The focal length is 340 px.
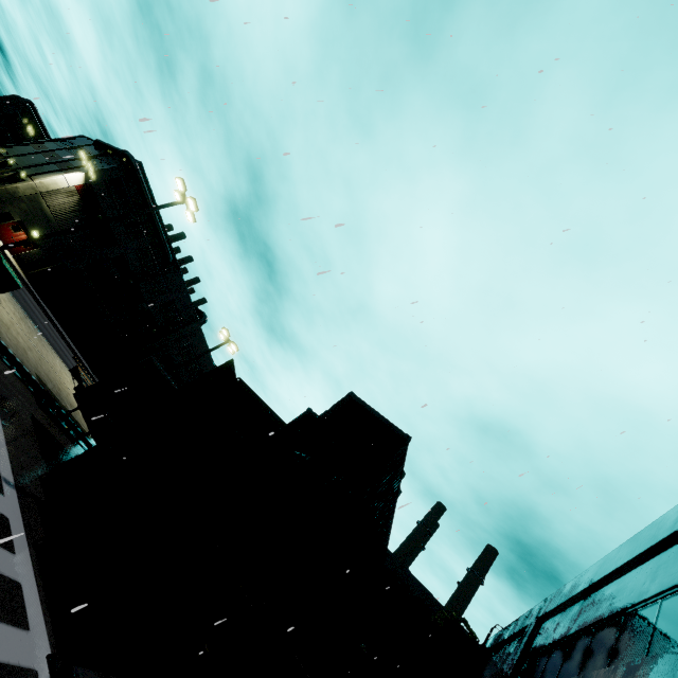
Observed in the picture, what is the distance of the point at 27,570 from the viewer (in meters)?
5.90

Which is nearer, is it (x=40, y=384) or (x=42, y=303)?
(x=40, y=384)

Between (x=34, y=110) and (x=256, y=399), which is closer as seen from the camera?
(x=256, y=399)

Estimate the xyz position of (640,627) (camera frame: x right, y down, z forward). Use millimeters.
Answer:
(6539, 6264, 7355)

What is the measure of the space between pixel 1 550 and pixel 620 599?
13436 mm

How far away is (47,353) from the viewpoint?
1930cm

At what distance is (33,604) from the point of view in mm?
5516

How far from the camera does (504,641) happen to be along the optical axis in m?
16.1

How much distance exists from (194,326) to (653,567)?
5125 cm

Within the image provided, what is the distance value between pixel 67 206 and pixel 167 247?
33.7 ft

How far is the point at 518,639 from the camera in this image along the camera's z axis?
14.9 m

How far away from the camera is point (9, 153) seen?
43500 millimetres

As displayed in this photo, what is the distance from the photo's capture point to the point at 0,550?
18.2 ft

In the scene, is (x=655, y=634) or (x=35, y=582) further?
(x=655, y=634)

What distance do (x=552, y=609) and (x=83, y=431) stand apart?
2078cm

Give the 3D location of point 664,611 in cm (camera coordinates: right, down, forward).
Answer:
(665, 557, 692)

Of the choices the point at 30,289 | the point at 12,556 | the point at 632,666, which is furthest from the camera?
the point at 30,289

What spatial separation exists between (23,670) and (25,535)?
2.79m

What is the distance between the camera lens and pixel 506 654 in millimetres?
15125

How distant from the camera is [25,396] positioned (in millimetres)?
11875

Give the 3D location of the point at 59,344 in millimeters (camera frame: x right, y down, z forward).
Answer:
(-25218, 526, 30625)

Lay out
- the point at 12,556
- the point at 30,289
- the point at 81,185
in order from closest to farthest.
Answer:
the point at 12,556, the point at 30,289, the point at 81,185

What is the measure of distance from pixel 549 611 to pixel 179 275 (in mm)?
49051
